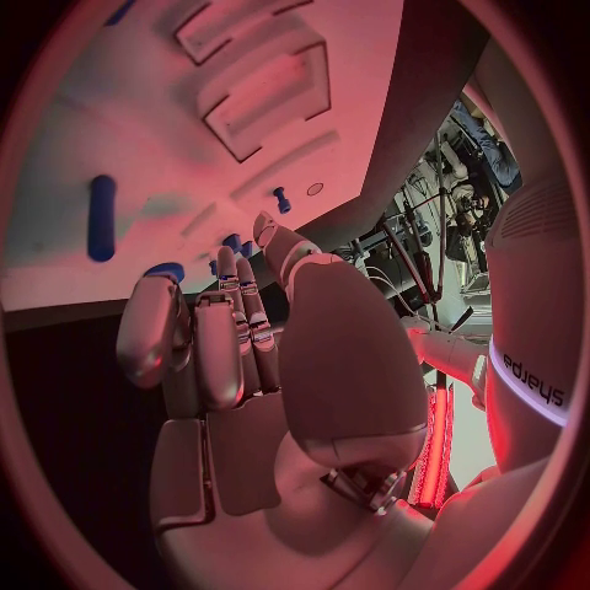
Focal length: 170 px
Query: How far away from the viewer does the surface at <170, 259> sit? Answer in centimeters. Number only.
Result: 18.0
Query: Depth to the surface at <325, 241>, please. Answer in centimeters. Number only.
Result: 45.3
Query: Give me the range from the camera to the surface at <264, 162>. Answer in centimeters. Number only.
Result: 12.3
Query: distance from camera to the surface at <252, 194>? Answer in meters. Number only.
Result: 0.152
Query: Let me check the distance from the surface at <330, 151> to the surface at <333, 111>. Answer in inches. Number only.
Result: 1.6
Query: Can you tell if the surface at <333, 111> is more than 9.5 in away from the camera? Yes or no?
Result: no
